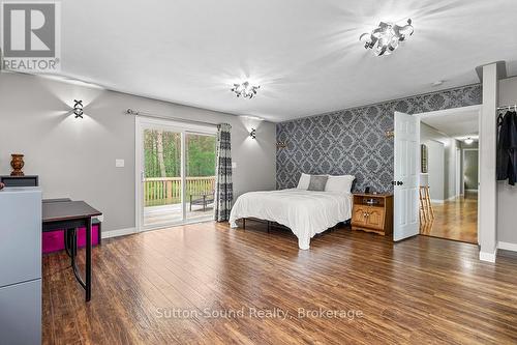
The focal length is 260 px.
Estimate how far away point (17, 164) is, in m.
3.34
